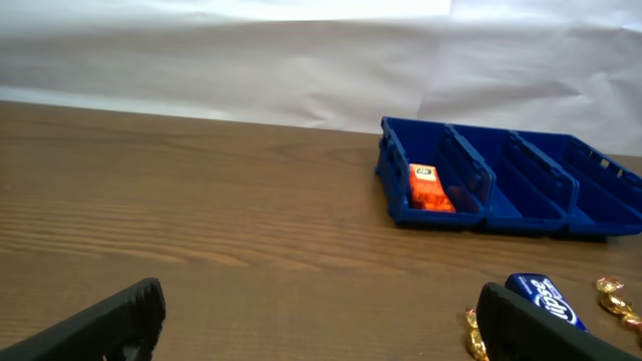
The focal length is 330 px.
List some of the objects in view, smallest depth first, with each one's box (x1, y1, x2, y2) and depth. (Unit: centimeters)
- blue snack packet: [505, 273, 588, 331], 29.8 cm
- gold wrapped candy: [596, 278, 642, 336], 31.6 cm
- orange snack packet: [409, 163, 455, 213], 39.2 cm
- blue plastic bin: [376, 117, 495, 226], 40.1 cm
- blue plastic bin: [519, 131, 642, 236], 41.8 cm
- blue plastic bin: [453, 125, 577, 232], 42.2 cm

